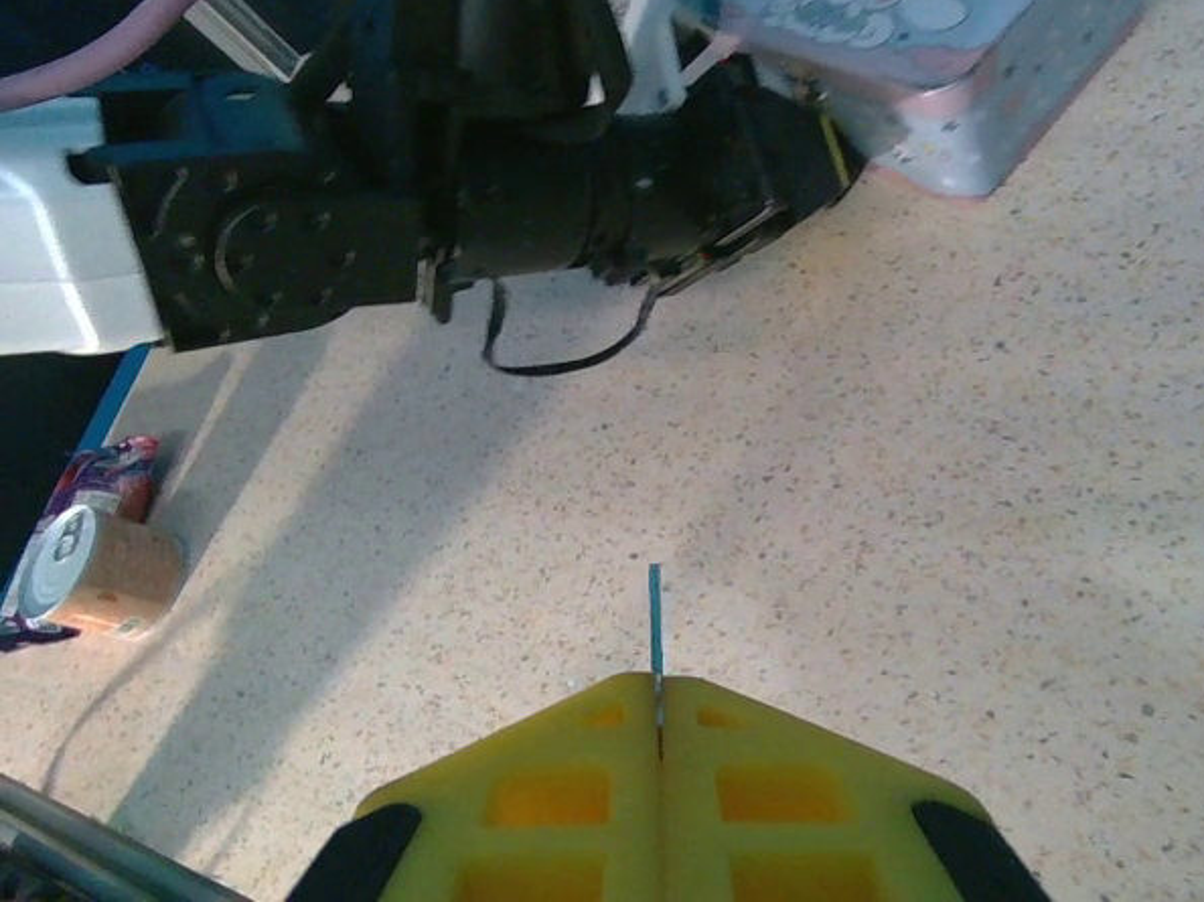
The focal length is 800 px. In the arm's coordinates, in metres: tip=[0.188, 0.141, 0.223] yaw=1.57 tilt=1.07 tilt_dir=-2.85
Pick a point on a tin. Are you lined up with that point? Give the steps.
Tin: pixel (913, 51)
Where the gripper would land if lowered straight down: (974, 826)
Offset right in the image ≈ 0.045 m (as if seen from straight overhead; perspective puts the point's pixel left of the landing spot)
Offset up in the image ≈ 0.271 m
Image right, in the arm's axes = (cos(yaw), sin(yaw)) = (cos(1.57), sin(1.57)) = (0.001, 1.000)
Image up, in the arm's axes = (-sin(yaw), cos(yaw)) = (-1.000, 0.001)
Move = offset right × image right + offset up × image up = 0.045 × (0.001, 1.000) + 0.271 × (-1.000, 0.001) = (-0.271, 0.045) m
New position = tip + move = (0.188, 0.141) + (-0.271, 0.045) = (-0.083, 0.186) m
Length of the move = √((-0.271)² + 0.045²) = 0.275 m
Lined up (within 0.02 m)? 0.275 ≥ 0.02, so no
